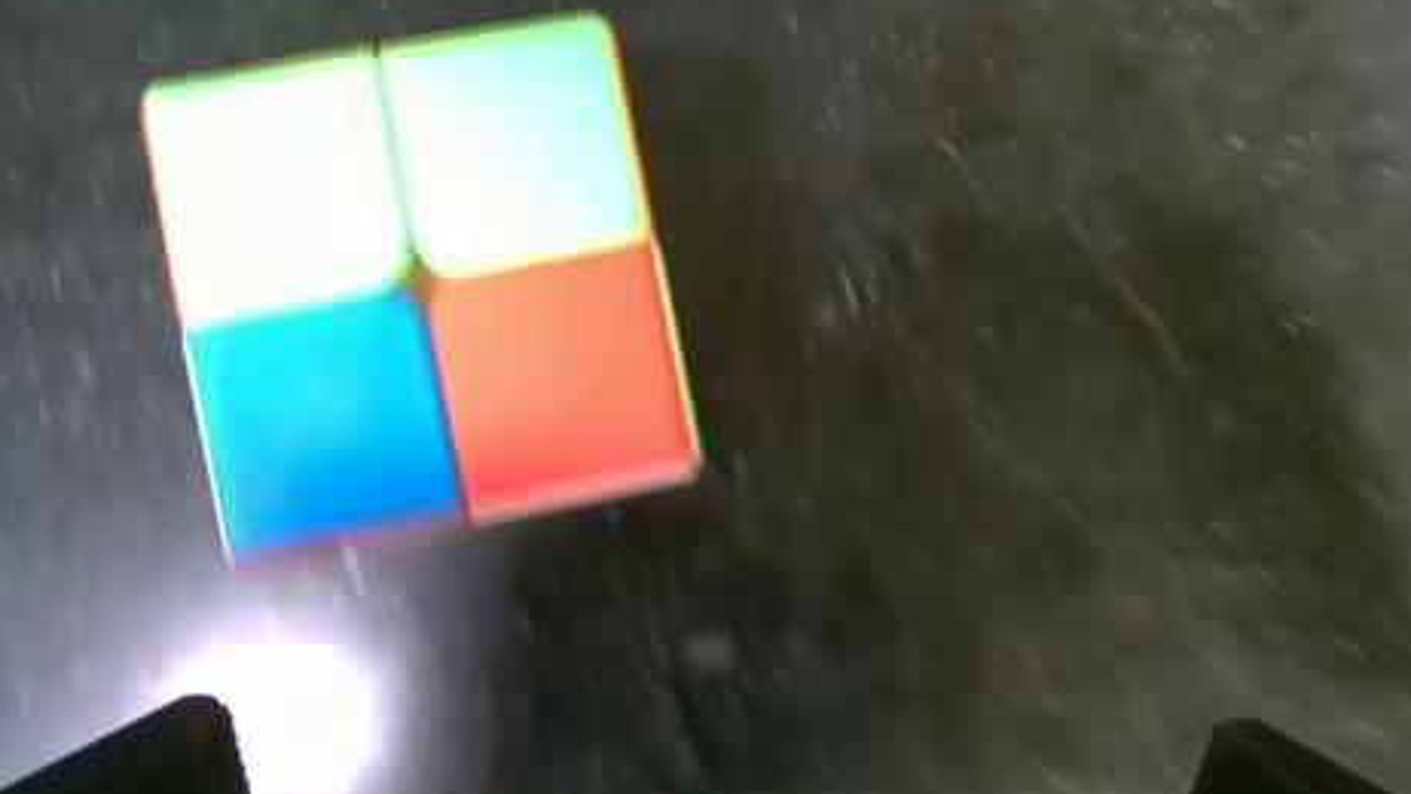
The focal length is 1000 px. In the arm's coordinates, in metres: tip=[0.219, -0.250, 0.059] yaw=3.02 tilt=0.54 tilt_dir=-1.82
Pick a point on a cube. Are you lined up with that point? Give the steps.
Cube: pixel (422, 276)
Going straight down, the gripper lands at: (696, 637)
Error right in the image ≈ -0.032 m
Error up in the image ≈ 0.044 m
Image right, in the arm's axes = (cos(yaw), sin(yaw)) = (cos(3.02), sin(3.02)) = (-0.993, 0.121)
Image up, in the arm's axes = (-sin(yaw), cos(yaw)) = (-0.121, -0.993)
Move = error right × image right + error up × image up = -0.032 × (-0.993, 0.121) + 0.044 × (-0.121, -0.993) = (0.026, -0.048) m
New position = tip + move = (0.219, -0.250) + (0.026, -0.048) = (0.245, -0.298) m
Length of the move = √(0.026² + (-0.048)²) = 0.055 m
Lined up (within 0.02 m)? 0.055 ≥ 0.02, so no
